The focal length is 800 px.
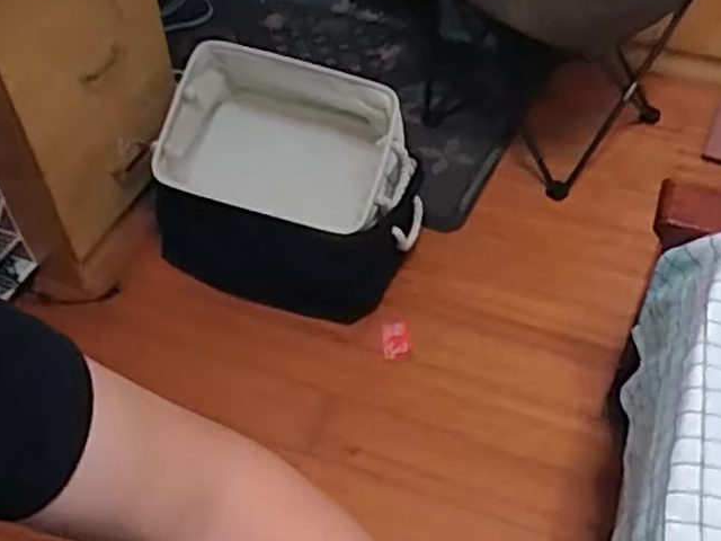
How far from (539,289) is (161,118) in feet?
2.62

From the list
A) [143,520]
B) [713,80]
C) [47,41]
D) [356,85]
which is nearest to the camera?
[143,520]

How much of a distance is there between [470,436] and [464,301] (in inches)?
12.59

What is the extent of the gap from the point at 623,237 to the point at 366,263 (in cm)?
59.8

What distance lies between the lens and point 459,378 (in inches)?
55.84

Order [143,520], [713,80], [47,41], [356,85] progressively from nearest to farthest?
[143,520], [47,41], [356,85], [713,80]

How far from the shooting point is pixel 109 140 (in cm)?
152.1

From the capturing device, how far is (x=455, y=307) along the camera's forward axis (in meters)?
1.57

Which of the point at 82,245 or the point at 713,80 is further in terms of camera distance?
the point at 713,80

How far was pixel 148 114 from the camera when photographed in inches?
58.28

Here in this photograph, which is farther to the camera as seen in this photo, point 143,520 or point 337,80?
point 337,80

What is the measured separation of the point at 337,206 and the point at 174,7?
1.17 m

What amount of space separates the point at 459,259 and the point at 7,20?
0.94 meters

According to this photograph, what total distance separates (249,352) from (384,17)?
1089mm

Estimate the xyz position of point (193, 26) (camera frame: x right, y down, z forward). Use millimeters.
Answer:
(-476, -693, 2276)

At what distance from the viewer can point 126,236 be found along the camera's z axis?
1.61 metres

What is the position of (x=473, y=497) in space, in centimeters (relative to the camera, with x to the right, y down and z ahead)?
(18.3, 36.7, 130.2)

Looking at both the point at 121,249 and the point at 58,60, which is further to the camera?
the point at 121,249

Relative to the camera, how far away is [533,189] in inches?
68.65

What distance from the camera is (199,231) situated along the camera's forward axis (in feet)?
4.96

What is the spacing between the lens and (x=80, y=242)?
5.289 ft

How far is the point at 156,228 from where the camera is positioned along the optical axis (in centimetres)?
158.2

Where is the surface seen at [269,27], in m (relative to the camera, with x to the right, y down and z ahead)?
(-0.251, -0.672, 2.216)
